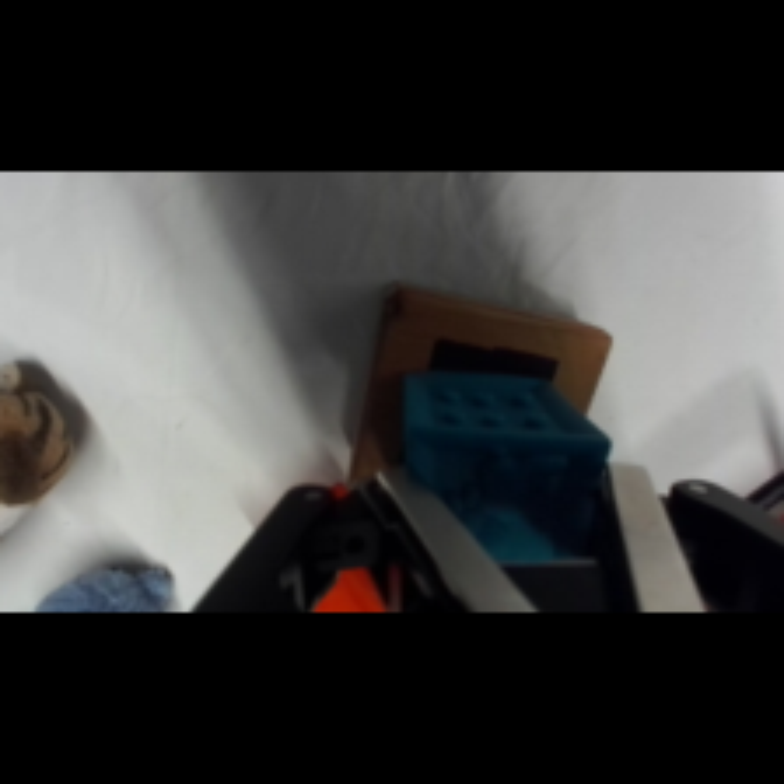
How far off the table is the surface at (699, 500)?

10.1 cm.

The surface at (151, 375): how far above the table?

0.0 cm.

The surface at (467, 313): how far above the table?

3.7 cm.

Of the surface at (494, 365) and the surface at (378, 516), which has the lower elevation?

The surface at (494, 365).

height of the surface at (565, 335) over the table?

3.8 cm.

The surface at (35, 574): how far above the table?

0.0 cm.

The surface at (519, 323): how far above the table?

3.7 cm.

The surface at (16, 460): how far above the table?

3.8 cm.

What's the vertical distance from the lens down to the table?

19.0 cm.

